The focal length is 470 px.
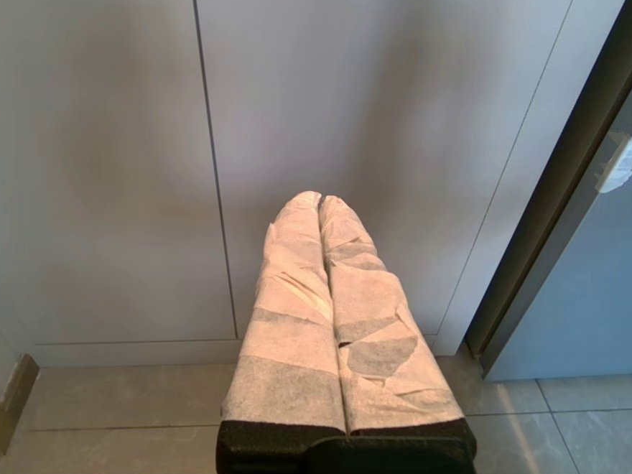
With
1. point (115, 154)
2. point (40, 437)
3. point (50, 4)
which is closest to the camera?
point (50, 4)

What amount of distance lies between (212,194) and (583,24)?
0.572 m

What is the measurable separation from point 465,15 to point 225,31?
30.1 centimetres

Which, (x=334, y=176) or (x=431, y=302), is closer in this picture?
(x=334, y=176)

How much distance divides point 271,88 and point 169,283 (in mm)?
471

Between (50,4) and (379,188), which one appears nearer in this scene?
(50,4)

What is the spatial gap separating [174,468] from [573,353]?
0.909 meters

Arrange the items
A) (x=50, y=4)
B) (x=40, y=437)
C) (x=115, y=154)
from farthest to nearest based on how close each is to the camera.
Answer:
1. (x=40, y=437)
2. (x=115, y=154)
3. (x=50, y=4)

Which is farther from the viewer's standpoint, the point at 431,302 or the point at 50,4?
the point at 431,302

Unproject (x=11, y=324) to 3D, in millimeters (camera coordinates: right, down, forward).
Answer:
(-670, 193, 980)

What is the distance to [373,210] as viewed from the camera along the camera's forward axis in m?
0.837

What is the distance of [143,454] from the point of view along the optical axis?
1000 millimetres

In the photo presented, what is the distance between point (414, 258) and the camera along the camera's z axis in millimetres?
936

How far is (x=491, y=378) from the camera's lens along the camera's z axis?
1.148 meters

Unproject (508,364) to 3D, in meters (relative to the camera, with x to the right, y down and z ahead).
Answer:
(0.431, 0.288, 1.108)

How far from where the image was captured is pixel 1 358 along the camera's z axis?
986 mm

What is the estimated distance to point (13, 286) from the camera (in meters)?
0.889

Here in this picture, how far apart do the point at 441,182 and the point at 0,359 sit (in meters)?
0.985

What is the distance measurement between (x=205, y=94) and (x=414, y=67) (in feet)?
0.944

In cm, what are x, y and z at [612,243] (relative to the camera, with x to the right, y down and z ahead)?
(49.0, 1.1, 82.8)

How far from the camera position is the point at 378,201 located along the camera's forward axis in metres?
0.822

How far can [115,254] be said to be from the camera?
2.809 ft

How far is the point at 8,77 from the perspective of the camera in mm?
591
